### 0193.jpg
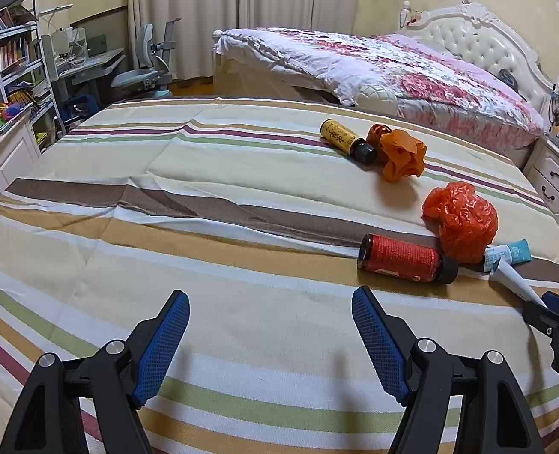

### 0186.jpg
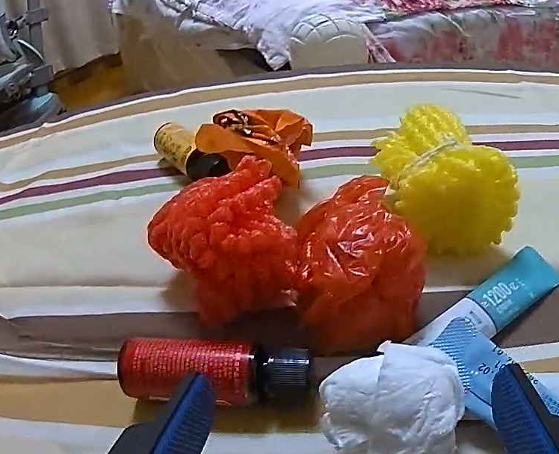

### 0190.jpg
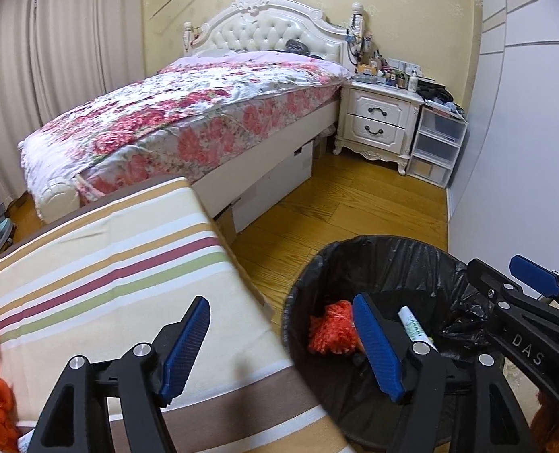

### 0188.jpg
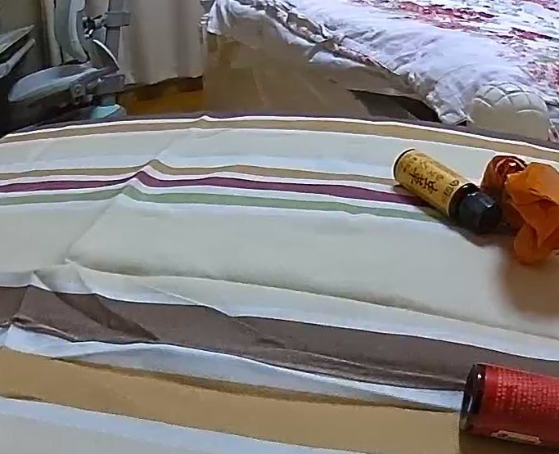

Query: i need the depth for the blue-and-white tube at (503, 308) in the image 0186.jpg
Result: 161 millimetres
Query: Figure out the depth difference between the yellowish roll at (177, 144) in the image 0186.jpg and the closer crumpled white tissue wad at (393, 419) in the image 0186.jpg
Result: 165 millimetres
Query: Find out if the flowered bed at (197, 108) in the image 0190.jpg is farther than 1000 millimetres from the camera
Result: no
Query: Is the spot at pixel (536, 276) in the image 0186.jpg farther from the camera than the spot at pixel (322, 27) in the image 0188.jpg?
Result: no
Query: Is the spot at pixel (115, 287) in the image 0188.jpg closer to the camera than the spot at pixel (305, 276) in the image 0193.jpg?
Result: no
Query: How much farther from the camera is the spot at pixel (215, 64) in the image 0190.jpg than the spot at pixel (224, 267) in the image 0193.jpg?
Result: 1425 millimetres
